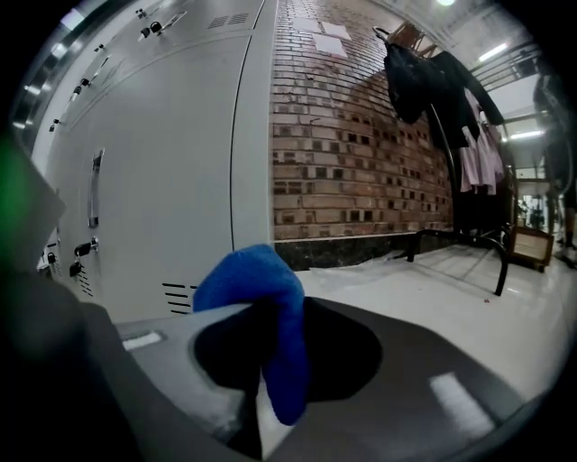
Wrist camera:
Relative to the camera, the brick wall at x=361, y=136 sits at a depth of 21 inches.
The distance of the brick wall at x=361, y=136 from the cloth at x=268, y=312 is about 30 inches.
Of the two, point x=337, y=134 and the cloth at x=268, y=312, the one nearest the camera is the cloth at x=268, y=312.
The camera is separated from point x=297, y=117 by 20 inches.
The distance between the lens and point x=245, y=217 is 4 inches.
